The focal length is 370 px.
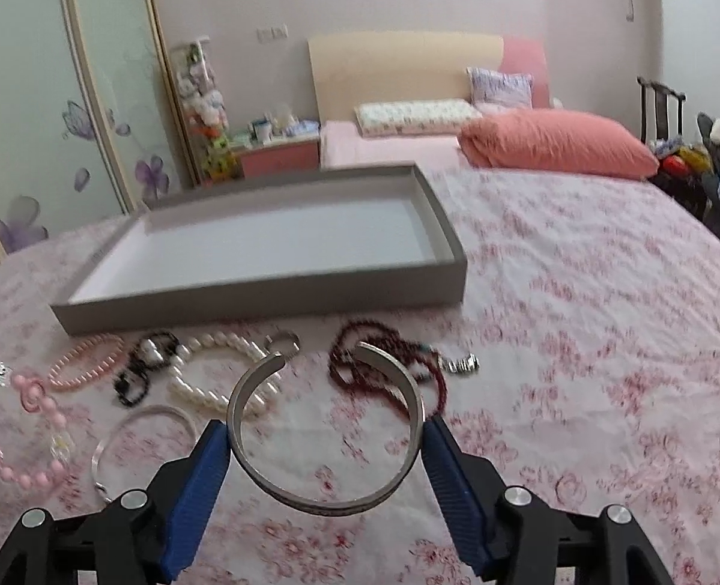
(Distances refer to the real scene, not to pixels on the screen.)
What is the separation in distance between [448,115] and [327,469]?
6.320 ft

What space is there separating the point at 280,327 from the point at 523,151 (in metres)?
1.115

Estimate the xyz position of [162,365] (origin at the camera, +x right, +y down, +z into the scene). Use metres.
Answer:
(-0.126, 0.045, 0.210)

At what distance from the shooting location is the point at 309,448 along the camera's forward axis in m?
0.165

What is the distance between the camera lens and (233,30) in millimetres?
1728

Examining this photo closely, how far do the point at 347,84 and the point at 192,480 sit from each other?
227.5cm

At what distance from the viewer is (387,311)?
0.792 ft

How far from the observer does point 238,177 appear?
2.049 meters

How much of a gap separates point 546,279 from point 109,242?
410mm

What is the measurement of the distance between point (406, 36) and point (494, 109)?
2.183ft

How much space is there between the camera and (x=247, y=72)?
6.250 ft

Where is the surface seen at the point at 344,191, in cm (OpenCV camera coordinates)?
(-1.6, -11.0, 39.4)

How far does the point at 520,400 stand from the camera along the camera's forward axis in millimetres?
176

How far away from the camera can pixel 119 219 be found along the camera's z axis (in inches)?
18.46

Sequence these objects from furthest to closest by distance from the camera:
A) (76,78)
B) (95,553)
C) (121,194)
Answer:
(121,194)
(76,78)
(95,553)

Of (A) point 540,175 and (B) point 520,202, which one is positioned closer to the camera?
(B) point 520,202

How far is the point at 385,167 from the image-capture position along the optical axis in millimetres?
387

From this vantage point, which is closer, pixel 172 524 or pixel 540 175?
pixel 172 524

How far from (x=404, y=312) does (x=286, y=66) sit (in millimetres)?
2216

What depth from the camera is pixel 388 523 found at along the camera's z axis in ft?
0.433

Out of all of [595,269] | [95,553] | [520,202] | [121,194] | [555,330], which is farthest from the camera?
[121,194]

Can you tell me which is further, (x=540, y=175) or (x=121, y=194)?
(x=121, y=194)

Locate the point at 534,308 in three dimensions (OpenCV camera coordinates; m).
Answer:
(0.119, 0.008, 0.233)
